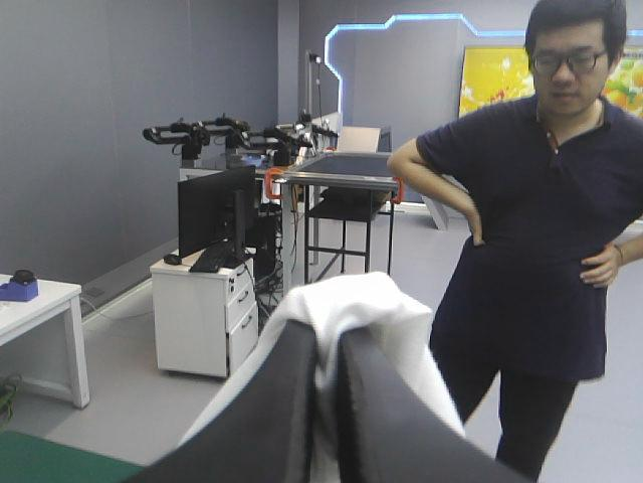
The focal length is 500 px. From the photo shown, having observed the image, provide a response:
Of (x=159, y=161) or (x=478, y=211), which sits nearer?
(x=478, y=211)

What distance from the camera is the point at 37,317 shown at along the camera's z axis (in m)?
2.092

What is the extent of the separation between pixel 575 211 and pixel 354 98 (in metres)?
5.093

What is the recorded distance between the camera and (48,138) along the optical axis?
2896 millimetres

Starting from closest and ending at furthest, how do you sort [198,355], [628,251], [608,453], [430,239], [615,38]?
[615,38]
[628,251]
[608,453]
[198,355]
[430,239]

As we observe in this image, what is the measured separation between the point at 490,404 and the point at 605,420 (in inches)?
20.81

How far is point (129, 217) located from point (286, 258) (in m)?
1.265

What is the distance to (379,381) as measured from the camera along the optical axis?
87 mm

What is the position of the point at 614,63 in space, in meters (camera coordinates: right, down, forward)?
(0.588, -0.309, 1.003)

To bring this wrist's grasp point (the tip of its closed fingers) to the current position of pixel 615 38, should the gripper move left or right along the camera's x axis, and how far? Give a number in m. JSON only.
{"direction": "right", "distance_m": 0.569}

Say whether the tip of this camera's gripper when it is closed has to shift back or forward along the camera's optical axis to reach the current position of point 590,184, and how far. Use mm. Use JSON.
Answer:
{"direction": "forward", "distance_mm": 988}

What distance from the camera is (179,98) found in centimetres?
409.6

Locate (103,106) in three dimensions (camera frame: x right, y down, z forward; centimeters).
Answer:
(-142.5, -73.8, 329.1)

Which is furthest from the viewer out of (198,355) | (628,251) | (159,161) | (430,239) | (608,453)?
(430,239)

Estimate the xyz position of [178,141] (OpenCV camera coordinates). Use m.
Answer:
(-0.912, -0.494, 3.194)

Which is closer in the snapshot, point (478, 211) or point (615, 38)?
point (615, 38)

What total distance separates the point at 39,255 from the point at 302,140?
1.684m

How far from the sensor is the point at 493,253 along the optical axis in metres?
1.271

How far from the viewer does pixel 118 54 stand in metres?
3.356

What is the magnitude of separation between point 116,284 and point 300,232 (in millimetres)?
1376

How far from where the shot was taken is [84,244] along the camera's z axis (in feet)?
10.762

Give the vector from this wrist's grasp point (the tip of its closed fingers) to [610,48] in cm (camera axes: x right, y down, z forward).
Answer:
(56.4, -36.3, 85.5)

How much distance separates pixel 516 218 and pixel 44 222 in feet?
8.926

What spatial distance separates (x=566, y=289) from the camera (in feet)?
3.988

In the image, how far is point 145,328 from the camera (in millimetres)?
3213

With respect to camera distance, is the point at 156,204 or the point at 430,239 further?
the point at 430,239

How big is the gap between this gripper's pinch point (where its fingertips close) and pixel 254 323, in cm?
288.5
